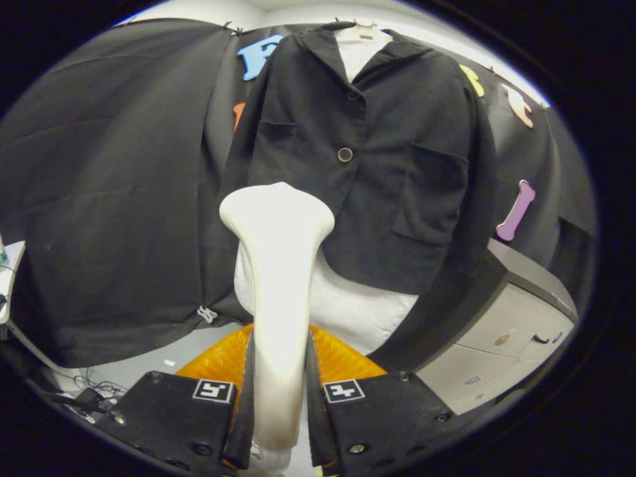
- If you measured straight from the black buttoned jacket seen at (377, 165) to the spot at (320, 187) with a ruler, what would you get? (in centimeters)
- The actual distance between the black buttoned jacket seen at (377, 165) and the spot at (320, 187) is close to 9.4 cm.
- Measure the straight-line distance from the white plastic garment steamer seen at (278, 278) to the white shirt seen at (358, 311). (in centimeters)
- Taking depth into account, the white plastic garment steamer seen at (278, 278) and the white shirt seen at (358, 311) are 24.7 cm apart.
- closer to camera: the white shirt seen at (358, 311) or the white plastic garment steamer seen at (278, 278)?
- Of the two, the white shirt seen at (358, 311) and the white plastic garment steamer seen at (278, 278), the one nearest the camera is the white plastic garment steamer.
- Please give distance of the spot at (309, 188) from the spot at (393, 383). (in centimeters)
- The spot at (393, 383) lies at a distance from the spot at (309, 188) of about 29.9 cm.
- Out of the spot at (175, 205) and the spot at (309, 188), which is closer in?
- Depth-wise, of the spot at (175, 205) and the spot at (309, 188), the nearer is the spot at (309, 188).
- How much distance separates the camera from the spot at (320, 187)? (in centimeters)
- The z-distance from the camera to the spot at (320, 187) is 31.2 cm.
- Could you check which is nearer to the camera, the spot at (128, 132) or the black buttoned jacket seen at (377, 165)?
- Of the two, the spot at (128, 132) and the black buttoned jacket seen at (377, 165), the one nearest the camera is the black buttoned jacket seen at (377, 165).
